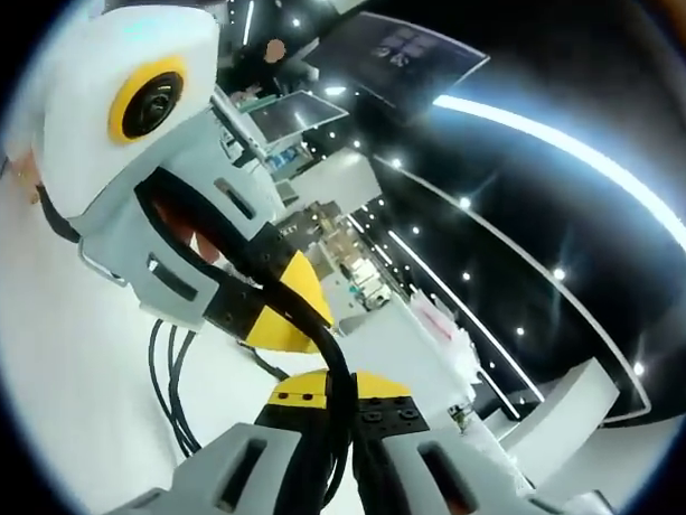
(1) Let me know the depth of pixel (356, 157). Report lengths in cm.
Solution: 477.5 cm.
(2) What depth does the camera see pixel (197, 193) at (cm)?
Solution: 9.1 cm.
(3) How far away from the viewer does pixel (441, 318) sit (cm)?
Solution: 67.9 cm.
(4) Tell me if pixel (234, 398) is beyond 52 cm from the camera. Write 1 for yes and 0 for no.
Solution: 0
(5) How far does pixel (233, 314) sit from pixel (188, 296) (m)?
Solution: 0.022 m.
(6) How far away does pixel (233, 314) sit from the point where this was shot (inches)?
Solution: 3.7 in.
